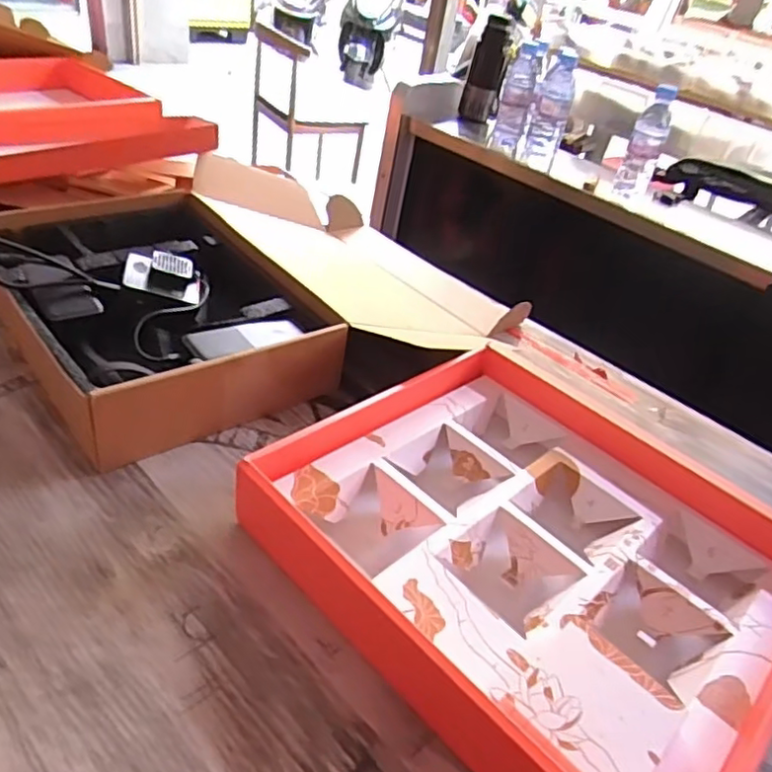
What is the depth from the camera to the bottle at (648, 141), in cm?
107.8
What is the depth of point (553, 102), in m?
1.19
